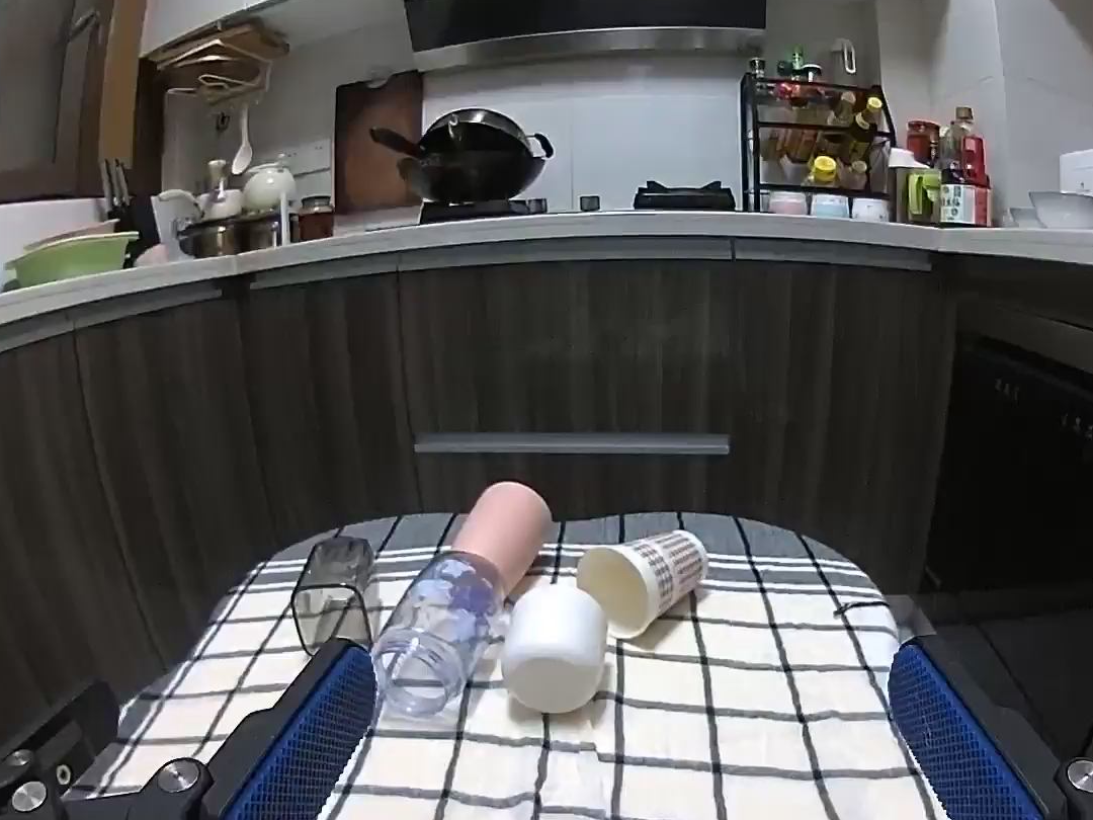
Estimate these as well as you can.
Operator: what depth is the white cup located at (552, 661) at
In cm, please.
Robot: 35.8 centimeters
Operator: open gripper how much for the white cup located at (552, 661) in cm?
Robot: 6.2 centimeters
Operator: What distance is the dishwasher located at (1069, 432) from the camera at in cm?
Robot: 63.5 centimeters
